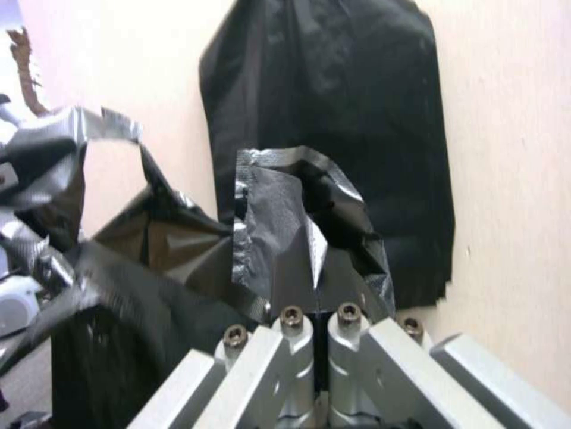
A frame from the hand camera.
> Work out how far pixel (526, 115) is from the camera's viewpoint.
356 millimeters
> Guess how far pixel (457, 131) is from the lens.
383 millimeters
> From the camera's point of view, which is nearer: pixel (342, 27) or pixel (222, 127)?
pixel (342, 27)
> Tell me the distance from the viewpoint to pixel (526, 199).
377 millimeters
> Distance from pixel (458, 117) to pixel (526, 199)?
120 millimeters
